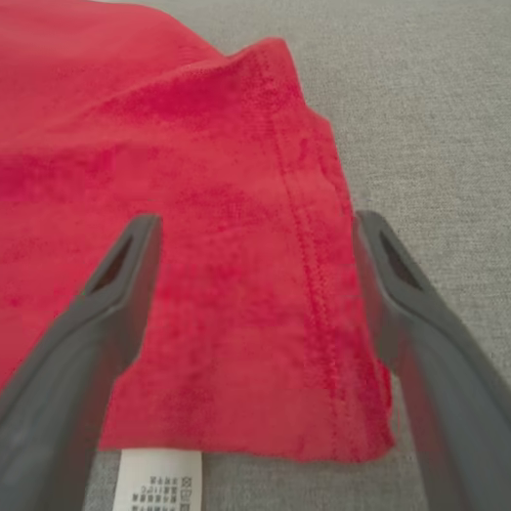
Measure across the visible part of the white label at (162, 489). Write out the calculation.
Actual size ≈ 2.5 cm
Edges: (114, 489), (202, 489)
Apparent size = 202 - 114 = 88 px
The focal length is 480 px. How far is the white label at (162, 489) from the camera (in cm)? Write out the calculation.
Distance = focal length × actual size / apparent size = 480 × 2.5 / 88 = 13.6 cm
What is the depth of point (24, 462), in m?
0.060
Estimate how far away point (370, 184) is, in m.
0.203
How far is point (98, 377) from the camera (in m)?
0.077
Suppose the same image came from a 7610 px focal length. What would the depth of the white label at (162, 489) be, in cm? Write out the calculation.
Distance = focal length × actual size / apparent size = 7610 × 2.5 / 88 = 216.2 cm
